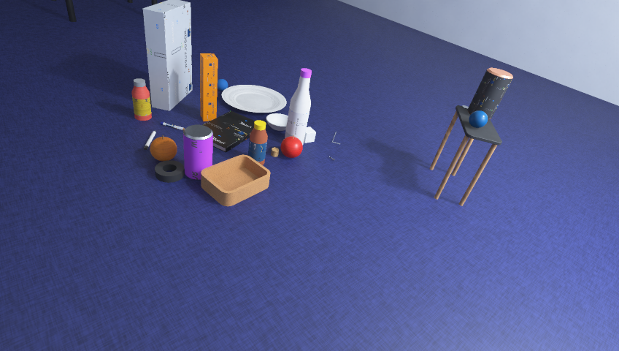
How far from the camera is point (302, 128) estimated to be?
1023mm

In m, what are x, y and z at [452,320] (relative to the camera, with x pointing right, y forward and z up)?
(0.269, 0.654, -0.274)

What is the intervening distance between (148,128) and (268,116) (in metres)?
0.36

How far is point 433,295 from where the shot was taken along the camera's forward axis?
0.69m

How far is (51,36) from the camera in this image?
1.42m

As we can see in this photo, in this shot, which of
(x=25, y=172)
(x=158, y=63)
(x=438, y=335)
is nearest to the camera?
(x=438, y=335)

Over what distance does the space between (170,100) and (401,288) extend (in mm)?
868

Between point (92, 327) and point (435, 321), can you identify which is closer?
point (92, 327)

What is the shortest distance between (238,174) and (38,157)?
0.46 m

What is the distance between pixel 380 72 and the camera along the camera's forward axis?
182.7cm

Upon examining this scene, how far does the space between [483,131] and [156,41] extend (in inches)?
36.00

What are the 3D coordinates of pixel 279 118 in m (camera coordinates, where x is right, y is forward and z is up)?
(-0.099, 1.158, 0.189)

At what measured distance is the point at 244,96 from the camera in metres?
1.27

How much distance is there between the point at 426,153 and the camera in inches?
46.32

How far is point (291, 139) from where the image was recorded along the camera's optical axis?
97.7 cm

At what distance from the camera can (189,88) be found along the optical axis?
1.22 m

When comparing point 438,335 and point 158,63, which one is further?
point 158,63
